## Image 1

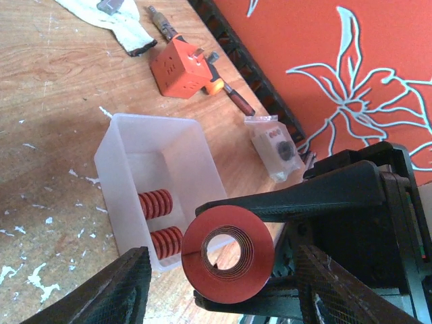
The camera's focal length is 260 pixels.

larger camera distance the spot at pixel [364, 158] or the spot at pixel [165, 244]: spot at pixel [165, 244]
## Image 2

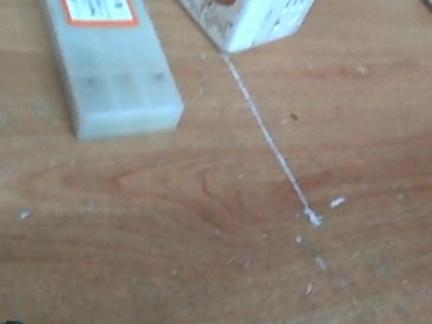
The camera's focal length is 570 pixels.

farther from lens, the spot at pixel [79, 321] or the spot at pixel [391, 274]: spot at pixel [391, 274]
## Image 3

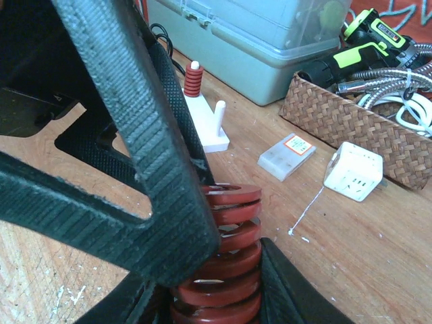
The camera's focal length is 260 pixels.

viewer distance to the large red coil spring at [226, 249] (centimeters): 6.7
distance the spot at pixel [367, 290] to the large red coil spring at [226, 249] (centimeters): 29.7
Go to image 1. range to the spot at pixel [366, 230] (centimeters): 12.0
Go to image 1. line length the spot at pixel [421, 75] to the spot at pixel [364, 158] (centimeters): 54.8
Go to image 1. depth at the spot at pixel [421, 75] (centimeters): 53.3
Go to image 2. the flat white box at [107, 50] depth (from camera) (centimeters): 27.8
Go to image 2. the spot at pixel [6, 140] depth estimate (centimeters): 25.6
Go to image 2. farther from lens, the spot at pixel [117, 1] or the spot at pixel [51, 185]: spot at pixel [117, 1]
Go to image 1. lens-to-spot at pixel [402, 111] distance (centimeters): 57.9
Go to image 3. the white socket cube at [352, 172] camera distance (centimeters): 34.8
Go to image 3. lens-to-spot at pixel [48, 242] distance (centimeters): 25.9
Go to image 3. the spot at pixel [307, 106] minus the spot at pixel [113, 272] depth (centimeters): 20.0
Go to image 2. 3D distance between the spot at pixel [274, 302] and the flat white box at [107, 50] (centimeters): 14.0
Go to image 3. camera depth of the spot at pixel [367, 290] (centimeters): 28.4
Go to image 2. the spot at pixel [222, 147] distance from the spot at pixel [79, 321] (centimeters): 10.9
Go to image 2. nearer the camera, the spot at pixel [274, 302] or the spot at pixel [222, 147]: spot at pixel [274, 302]
